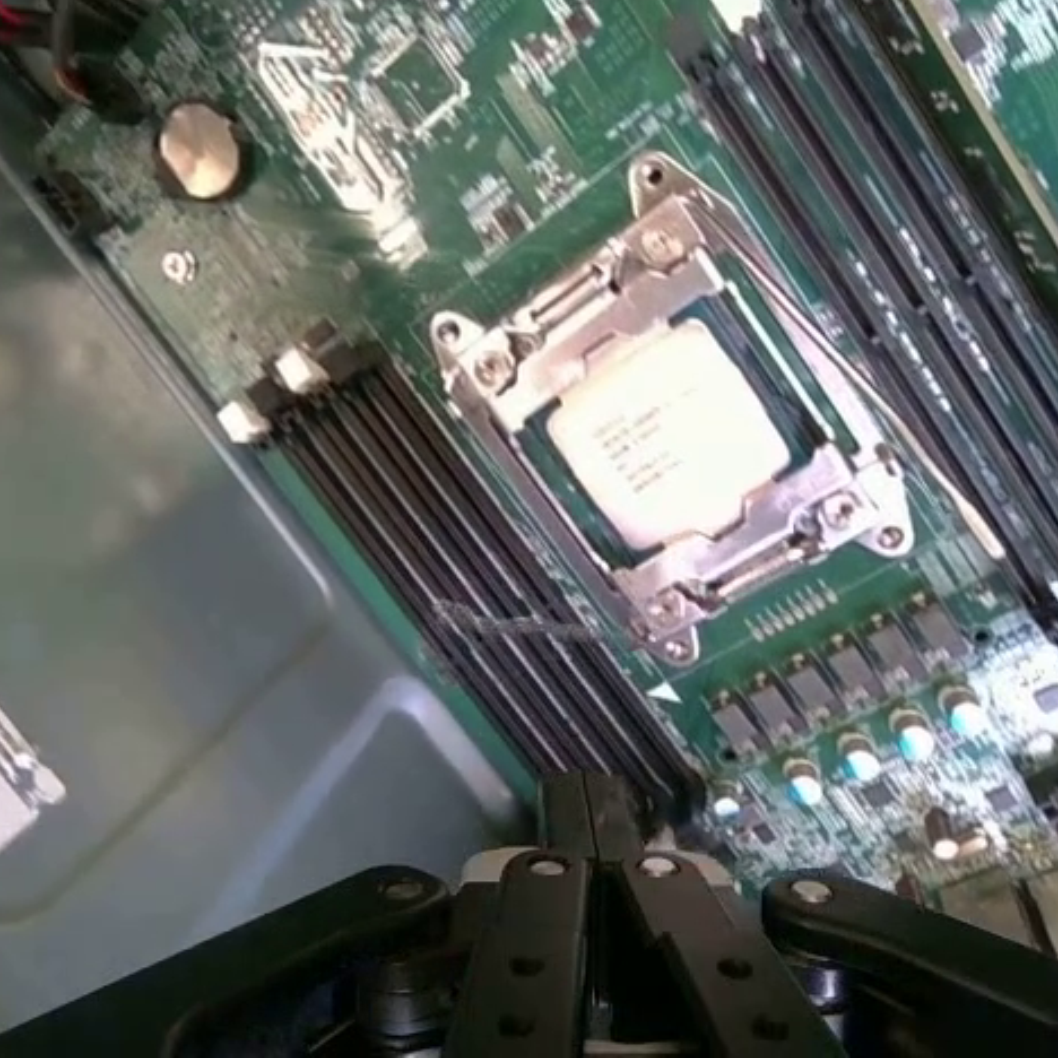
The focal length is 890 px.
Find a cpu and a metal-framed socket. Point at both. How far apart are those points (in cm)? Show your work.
Cpu: pixel (674, 439), depth ≈ 19.7 cm
Metal-framed socket: pixel (475, 358), depth ≈ 20.4 cm
Difference across the image ≈ 4.8 cm
Depth difference = 20.4 − 19.7 = 0.7 cm
Straight-line distance = √(difference across the image² + depth difference²) = √(4.8² + 0.7²) = 4.9 cm
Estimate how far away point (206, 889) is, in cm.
15.5
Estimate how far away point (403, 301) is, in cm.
20.9
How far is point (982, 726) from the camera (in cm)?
20.2
